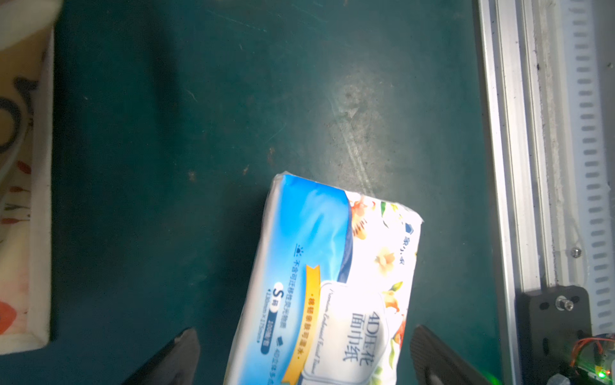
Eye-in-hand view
Comparing the spot at (478, 65) with the spot at (201, 113), the object at greater depth is the spot at (478, 65).
Looking through the camera, the spot at (165, 270) is about 15.4 cm away.
The estimated depth of the spot at (289, 75) from the camera is 17.0 cm.
